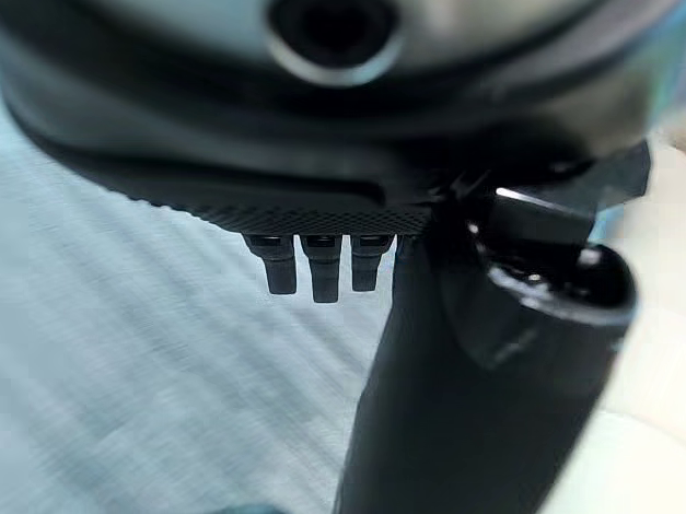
Along the viewing direction, how far away is the spot at pixel (x=254, y=164)?

6cm

The spot at pixel (x=445, y=400) closer than 3.1cm to the lens?

no

Could you estimate how far the spot at pixel (x=456, y=485) is from the camera?

8cm

I'd like to know the distance between the spot at pixel (x=386, y=486) and the spot at pixel (x=572, y=289).

7cm

Depth to the spot at pixel (x=96, y=322), please.

53cm

which is deeper the spot at pixel (x=617, y=178) or the spot at pixel (x=386, y=486)

the spot at pixel (x=386, y=486)

How far is the spot at pixel (x=572, y=289) from where the picture was taken?

6cm

